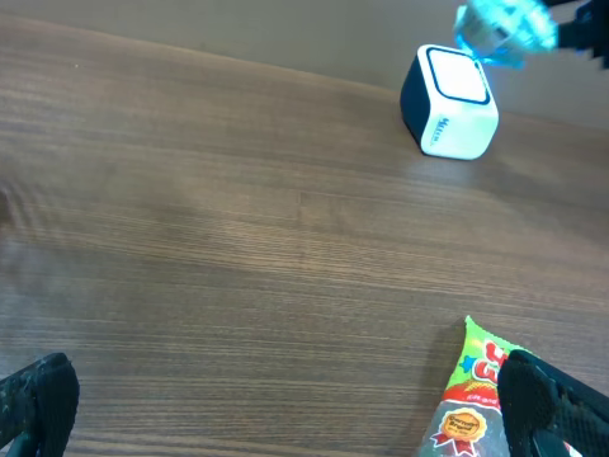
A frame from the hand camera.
### From where this photo was taken, how far away is the spot at (472, 316)?
By my estimate, the spot at (472, 316) is 31.9 centimeters from the camera.

### which is nearer, the spot at (543, 203) or the spot at (593, 334)
Of the two, the spot at (543, 203) and the spot at (593, 334), the one nearest the camera is the spot at (593, 334).

### Along the viewing direction, how far away is the spot at (173, 364)?
The image puts the spot at (173, 364) at a depth of 23.6 centimeters.

### which is nearer, the spot at (78, 24) or the spot at (269, 302)
In this photo, of the spot at (78, 24) and the spot at (269, 302), the one closer to the camera is the spot at (269, 302).

### Tell me how far into the scene the spot at (563, 52) sits, measured from the camera.
In this image, the depth of the spot at (563, 52) is roughly 59.4 centimeters.

